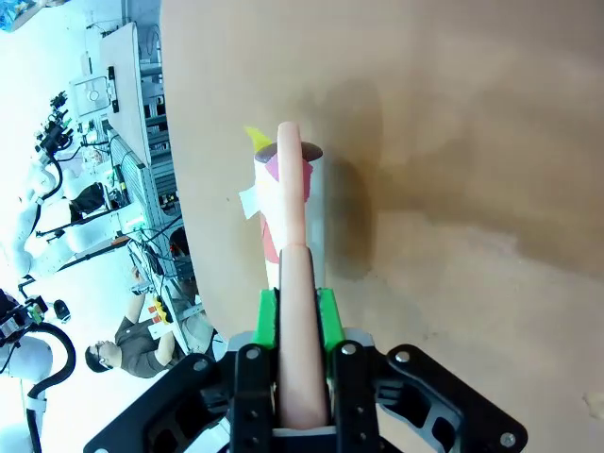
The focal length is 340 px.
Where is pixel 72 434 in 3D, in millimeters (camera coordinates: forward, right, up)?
(2729, -2568, -2254)

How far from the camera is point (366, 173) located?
213 mm

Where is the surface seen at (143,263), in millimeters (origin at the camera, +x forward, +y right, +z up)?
(1940, -964, -191)

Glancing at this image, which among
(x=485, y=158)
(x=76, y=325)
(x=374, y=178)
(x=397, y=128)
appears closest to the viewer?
(x=485, y=158)

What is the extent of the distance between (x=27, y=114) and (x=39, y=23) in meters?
1.281

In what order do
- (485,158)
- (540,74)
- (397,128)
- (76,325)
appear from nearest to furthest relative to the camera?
(540,74) → (485,158) → (397,128) → (76,325)

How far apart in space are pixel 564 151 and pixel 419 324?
0.143 meters

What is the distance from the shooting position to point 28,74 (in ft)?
10.154

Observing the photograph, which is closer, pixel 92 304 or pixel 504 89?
pixel 504 89

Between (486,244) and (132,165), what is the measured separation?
1589 mm

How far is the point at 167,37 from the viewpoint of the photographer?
40.0cm

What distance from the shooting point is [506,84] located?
0.404 feet

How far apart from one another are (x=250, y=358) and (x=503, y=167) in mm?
136

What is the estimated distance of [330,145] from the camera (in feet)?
0.756

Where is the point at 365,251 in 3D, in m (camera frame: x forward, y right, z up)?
(0.237, 0.044, -0.013)

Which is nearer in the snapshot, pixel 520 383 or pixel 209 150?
pixel 520 383

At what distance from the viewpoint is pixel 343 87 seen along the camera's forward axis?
20.3 centimetres

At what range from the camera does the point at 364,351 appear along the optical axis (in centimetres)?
11.4

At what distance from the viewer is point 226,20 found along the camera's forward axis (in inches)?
11.01

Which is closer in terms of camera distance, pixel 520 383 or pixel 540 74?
pixel 540 74

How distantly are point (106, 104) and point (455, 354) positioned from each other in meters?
2.012

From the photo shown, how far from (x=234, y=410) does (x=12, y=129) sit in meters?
4.980

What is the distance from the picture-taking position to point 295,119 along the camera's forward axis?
25.0 cm
